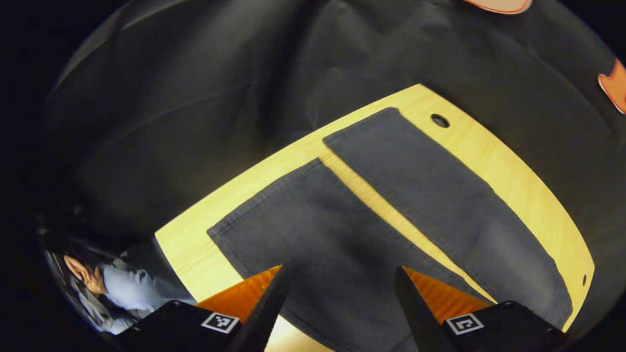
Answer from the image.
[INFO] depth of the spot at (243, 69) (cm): 56.8
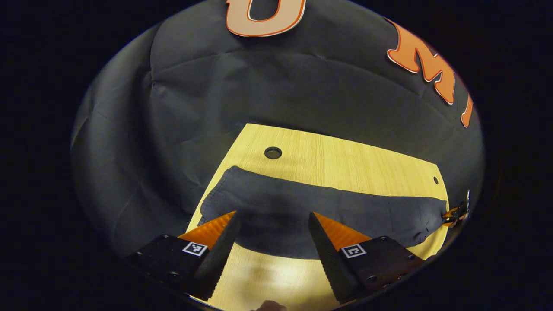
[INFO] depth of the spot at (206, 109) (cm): 40.0
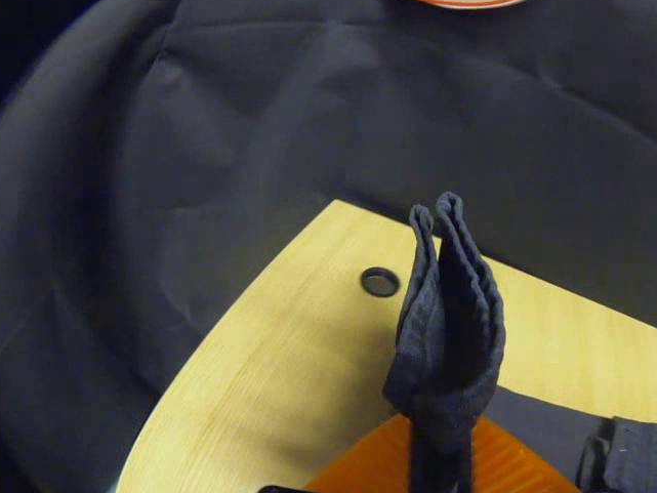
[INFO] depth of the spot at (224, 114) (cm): 42.1
